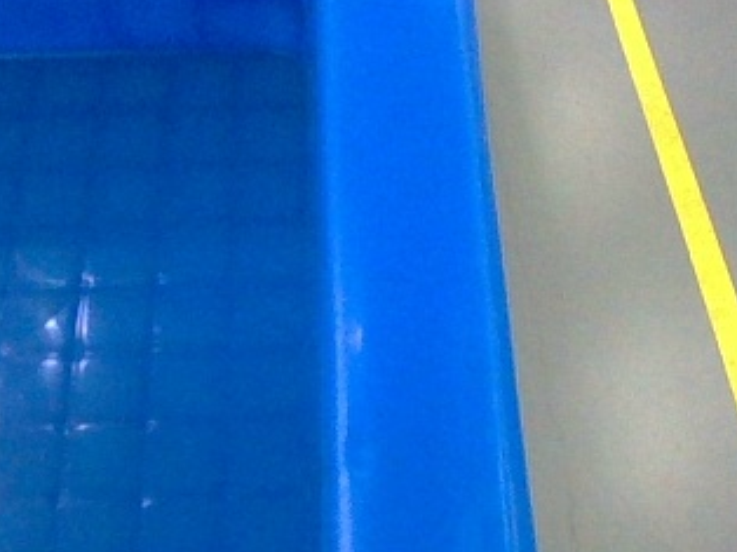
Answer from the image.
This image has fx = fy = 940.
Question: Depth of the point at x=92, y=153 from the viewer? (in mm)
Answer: ~281 millimetres.

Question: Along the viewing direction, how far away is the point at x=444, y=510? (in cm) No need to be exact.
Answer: ~8 centimetres.

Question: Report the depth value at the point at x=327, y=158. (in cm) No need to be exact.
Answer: ~9 centimetres.

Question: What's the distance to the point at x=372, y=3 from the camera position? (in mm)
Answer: ~101 millimetres.

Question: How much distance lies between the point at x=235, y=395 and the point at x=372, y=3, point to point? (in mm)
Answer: ~157 millimetres.

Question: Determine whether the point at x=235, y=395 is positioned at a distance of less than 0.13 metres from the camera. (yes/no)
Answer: No.

